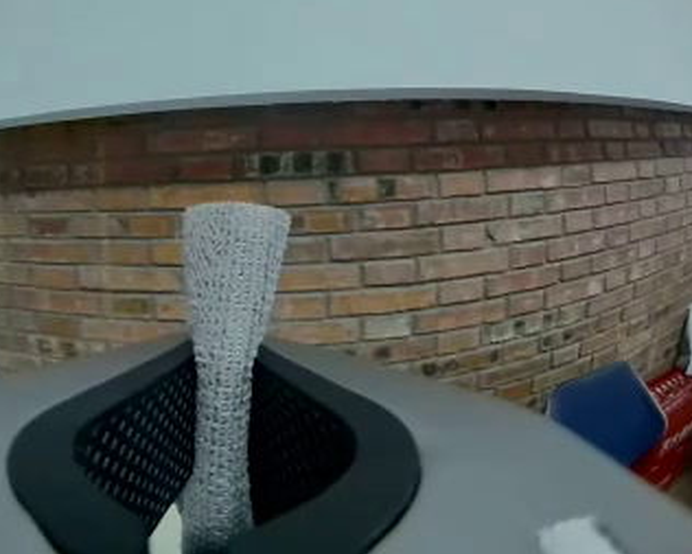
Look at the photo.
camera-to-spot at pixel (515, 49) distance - 0.53 m
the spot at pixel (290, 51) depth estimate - 0.43 m
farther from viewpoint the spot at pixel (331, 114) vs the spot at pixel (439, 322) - the spot at pixel (439, 322)
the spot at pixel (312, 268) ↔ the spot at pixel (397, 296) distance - 0.20 m
